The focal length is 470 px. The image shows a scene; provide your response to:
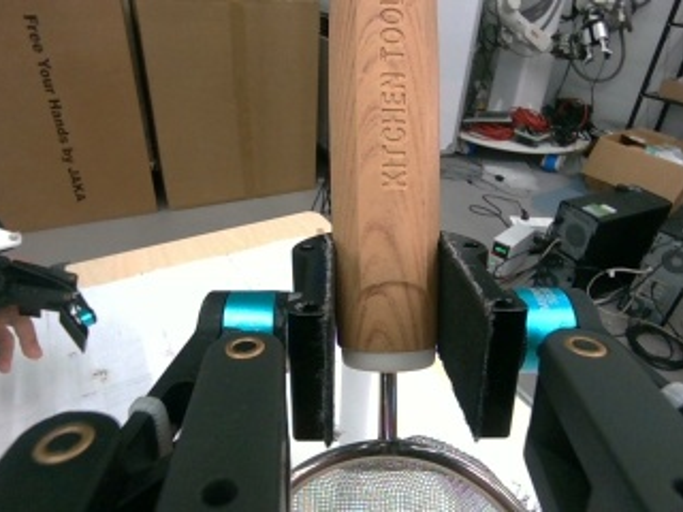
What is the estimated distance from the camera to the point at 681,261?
4.854 feet

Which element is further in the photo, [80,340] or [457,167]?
[457,167]

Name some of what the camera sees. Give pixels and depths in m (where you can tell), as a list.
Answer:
- mesh bowl (387,483)
- wooden handle (387,180): 0.094 m

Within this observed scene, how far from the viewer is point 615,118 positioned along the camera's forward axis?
9.838 ft

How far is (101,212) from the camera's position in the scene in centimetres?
198.8

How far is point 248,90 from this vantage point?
2.001 meters

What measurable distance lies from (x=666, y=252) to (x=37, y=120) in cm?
224.6

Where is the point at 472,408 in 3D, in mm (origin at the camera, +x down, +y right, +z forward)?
(27, 23, 81)

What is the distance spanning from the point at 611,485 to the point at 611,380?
0.60 inches

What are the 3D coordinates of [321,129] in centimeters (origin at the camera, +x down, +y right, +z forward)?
(-67.0, -10.7, 244.5)

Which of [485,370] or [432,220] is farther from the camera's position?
[432,220]

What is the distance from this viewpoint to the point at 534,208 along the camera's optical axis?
236.0cm

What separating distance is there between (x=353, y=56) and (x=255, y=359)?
62 millimetres

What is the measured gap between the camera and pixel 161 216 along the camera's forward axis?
2112mm

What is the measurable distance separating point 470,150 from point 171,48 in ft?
6.337

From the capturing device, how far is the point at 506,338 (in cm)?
7.4

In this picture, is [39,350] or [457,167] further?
[457,167]

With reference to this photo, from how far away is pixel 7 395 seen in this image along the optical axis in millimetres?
478
